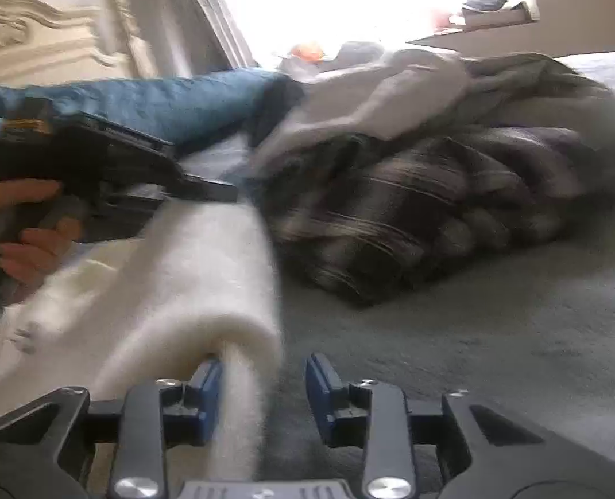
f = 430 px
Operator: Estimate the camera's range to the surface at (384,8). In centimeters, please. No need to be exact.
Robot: roughly 217 cm
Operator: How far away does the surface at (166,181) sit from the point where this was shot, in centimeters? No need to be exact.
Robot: roughly 26 cm
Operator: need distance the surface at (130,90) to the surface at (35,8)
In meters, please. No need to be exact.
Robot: roughly 0.77 m
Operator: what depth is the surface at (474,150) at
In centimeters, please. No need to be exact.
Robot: roughly 24 cm
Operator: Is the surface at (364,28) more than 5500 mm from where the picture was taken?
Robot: no
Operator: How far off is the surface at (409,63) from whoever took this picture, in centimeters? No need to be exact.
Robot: roughly 31 cm
